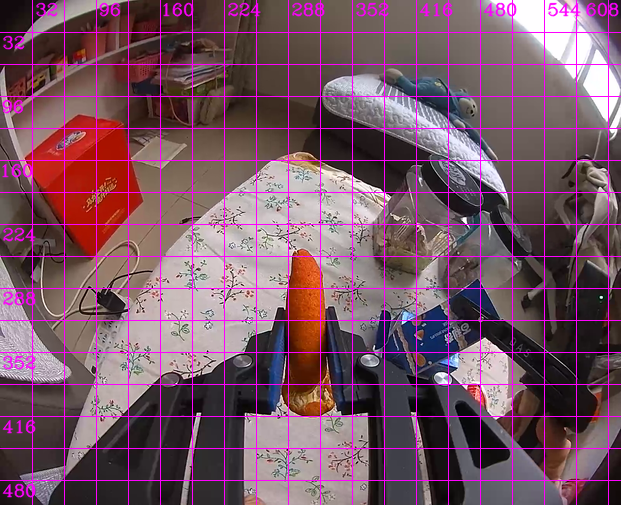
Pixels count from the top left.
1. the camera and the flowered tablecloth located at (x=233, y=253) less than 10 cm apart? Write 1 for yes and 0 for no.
0
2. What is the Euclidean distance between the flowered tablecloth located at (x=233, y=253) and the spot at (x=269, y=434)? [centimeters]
22.2 cm
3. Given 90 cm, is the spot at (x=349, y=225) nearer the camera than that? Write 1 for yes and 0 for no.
1
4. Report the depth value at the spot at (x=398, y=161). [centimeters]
51.9 cm
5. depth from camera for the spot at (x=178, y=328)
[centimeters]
23.2 cm
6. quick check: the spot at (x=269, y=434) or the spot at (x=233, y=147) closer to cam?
the spot at (x=269, y=434)
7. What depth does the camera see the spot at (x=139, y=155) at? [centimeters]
70.9 cm
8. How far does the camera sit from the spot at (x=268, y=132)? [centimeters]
94.6 cm
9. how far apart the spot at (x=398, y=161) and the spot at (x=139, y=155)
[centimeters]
90.8 cm
